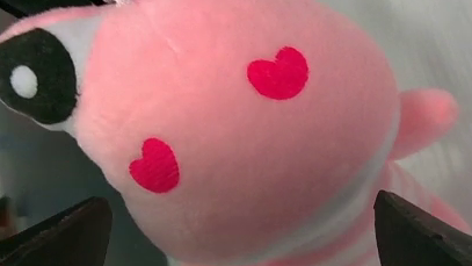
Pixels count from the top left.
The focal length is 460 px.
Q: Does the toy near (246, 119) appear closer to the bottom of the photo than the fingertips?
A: no
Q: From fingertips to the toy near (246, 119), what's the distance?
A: 3.9 cm
